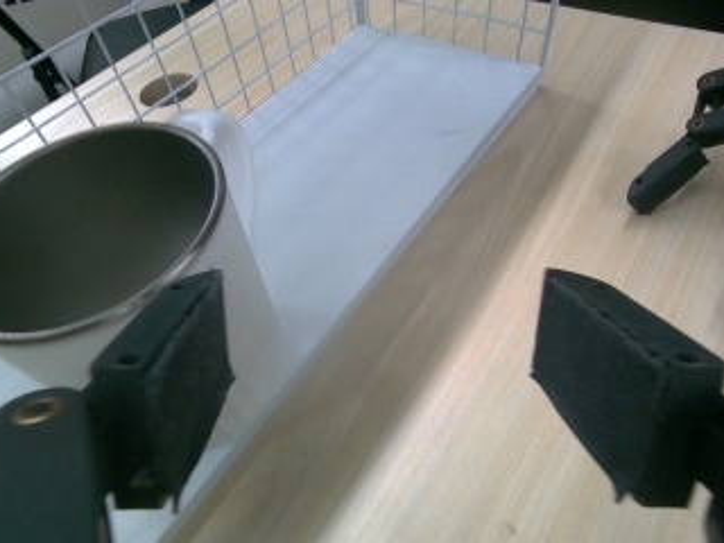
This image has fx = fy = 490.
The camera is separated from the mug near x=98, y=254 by 18.4 cm.
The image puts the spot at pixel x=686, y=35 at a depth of 37.3 cm.
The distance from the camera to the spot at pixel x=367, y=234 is 25.8 cm.
